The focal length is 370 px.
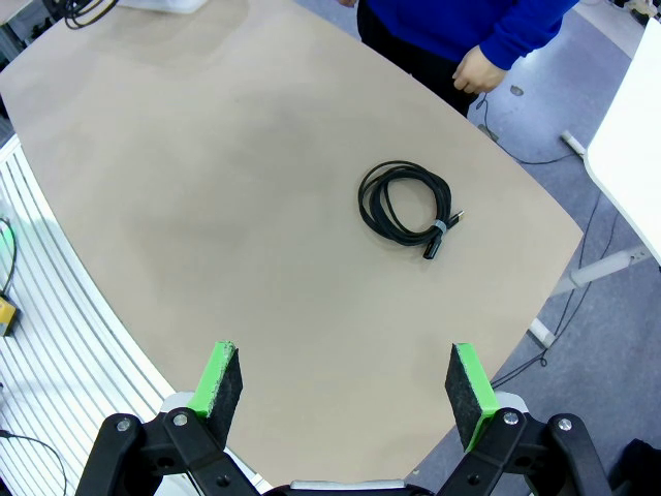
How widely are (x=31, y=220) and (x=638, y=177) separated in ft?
4.305

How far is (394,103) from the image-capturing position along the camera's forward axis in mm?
569

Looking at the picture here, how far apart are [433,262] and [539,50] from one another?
220.6cm

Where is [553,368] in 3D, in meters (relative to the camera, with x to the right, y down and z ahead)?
(0.914, 0.462, 1.303)

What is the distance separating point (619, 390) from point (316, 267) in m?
1.684

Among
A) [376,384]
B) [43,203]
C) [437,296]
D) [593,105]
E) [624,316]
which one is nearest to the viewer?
[376,384]

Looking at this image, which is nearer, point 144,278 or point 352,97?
point 144,278

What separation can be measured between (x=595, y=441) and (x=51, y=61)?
2309 mm

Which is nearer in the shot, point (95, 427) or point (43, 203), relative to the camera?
point (95, 427)

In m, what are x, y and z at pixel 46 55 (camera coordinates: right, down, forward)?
(-0.663, -0.469, 0.594)

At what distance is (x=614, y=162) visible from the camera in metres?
0.581

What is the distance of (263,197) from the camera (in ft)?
1.680

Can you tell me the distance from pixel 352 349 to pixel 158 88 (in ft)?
1.765

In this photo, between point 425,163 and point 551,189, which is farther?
point 551,189

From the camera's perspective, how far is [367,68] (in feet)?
1.933

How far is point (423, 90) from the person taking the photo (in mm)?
580

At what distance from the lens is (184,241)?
0.489 m

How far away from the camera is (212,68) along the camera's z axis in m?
0.577

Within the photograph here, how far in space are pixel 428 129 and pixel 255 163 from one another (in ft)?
0.899

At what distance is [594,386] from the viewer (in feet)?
4.219

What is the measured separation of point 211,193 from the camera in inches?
20.07

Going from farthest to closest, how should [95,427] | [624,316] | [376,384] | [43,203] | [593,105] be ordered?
1. [593,105]
2. [624,316]
3. [43,203]
4. [95,427]
5. [376,384]

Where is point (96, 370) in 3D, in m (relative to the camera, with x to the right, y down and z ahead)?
(-0.425, 0.207, 0.562)
